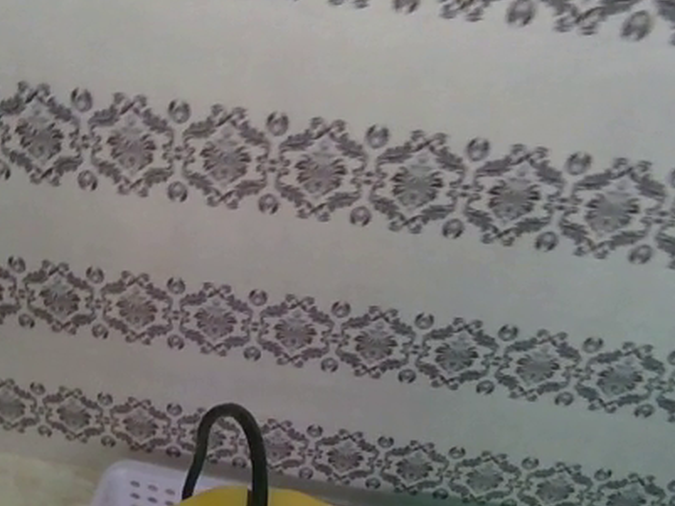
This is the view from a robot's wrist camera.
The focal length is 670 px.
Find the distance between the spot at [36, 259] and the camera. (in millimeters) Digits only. 459
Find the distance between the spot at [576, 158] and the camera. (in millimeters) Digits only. 412
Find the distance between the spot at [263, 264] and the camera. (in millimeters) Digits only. 458
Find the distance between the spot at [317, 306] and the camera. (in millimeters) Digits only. 478
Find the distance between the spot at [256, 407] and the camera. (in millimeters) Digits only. 537
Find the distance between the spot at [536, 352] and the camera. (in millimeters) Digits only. 496
